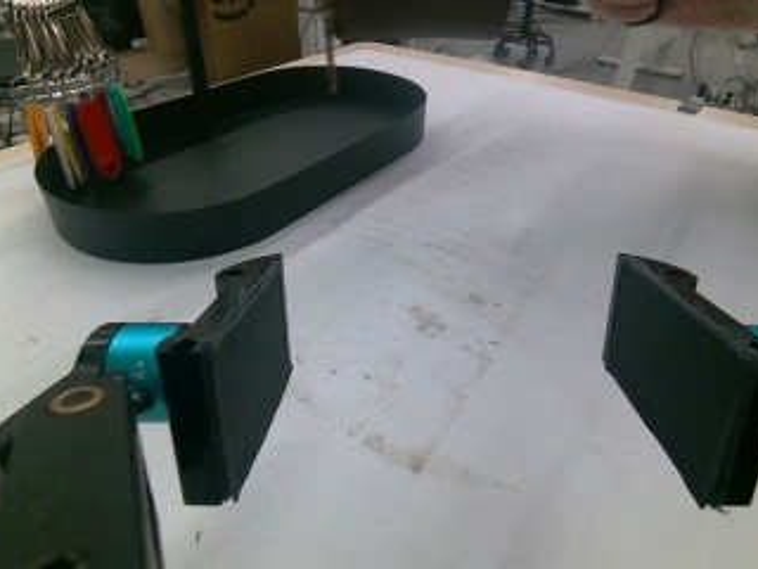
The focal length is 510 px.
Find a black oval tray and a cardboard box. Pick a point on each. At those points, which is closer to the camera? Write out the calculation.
Black oval tray: pixel (257, 157), depth ≈ 37.4 cm
Cardboard box: pixel (247, 29), depth ≈ 236.0 cm
Comparison: 37.4 < 236.0
Answer: black oval tray
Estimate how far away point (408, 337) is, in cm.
22.8
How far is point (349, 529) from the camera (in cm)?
15.7
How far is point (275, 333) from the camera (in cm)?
10.5
